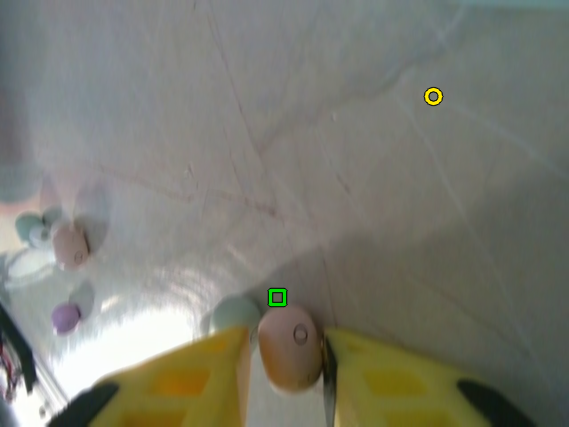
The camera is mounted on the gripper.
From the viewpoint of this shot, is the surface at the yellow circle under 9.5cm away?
Yes
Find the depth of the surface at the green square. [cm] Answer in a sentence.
In camera coordinates, the surface at the green square has a depth of 10cm.
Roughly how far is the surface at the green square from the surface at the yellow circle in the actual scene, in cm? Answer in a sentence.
Between the surface at the green square and the surface at the yellow circle, the distance is 7cm.
